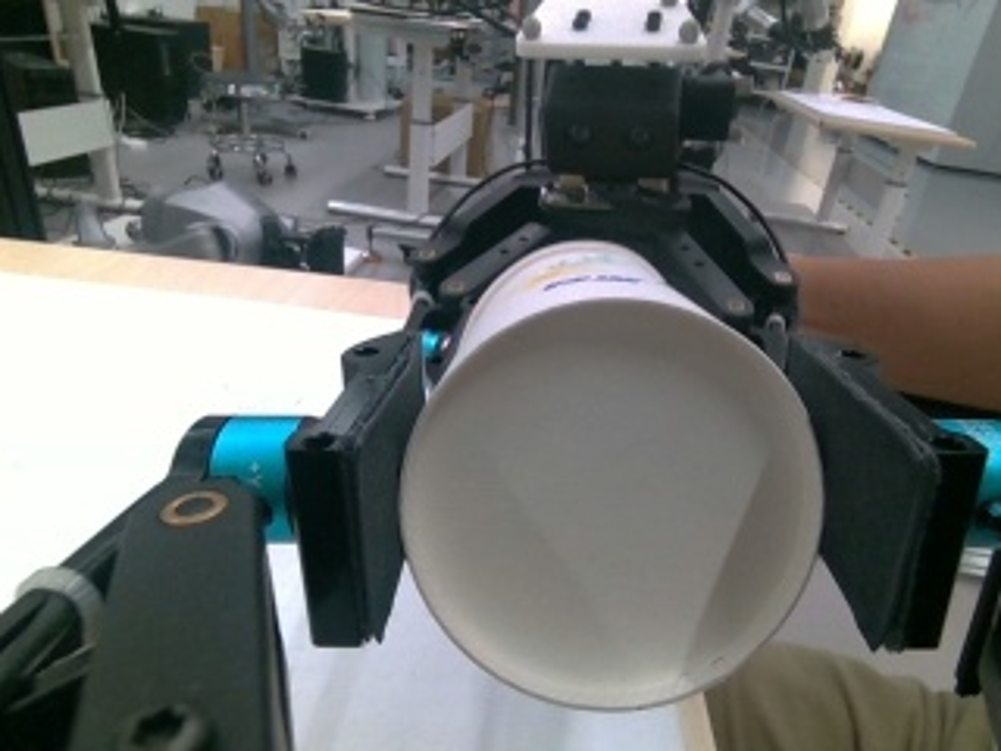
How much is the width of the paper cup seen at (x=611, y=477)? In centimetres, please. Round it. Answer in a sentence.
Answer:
The true width of the paper cup seen at (x=611, y=477) is 5 cm.
